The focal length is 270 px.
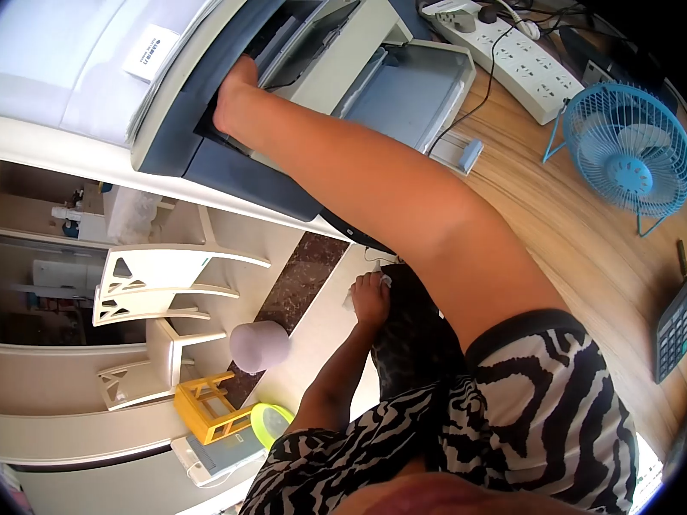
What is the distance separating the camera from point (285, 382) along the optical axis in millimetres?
1414

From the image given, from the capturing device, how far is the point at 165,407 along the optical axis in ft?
3.90

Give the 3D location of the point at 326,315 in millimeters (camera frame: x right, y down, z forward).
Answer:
(-86, 291, 1303)

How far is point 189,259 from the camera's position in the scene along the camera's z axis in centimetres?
114.5

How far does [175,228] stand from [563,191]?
1.65m

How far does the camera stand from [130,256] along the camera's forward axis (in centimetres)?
84.0

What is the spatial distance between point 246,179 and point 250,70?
13.6 centimetres

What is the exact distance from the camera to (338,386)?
0.41 m

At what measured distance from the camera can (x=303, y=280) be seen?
139.0 cm

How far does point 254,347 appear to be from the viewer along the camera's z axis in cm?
121.3

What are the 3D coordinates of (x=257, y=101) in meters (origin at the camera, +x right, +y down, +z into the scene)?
(-0.075, -0.138, 0.196)

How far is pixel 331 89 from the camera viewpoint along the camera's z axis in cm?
28.1

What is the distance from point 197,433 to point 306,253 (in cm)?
126.8

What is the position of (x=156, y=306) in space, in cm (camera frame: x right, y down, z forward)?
(-117.6, 32.5, 135.4)

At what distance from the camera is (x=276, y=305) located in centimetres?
145.3
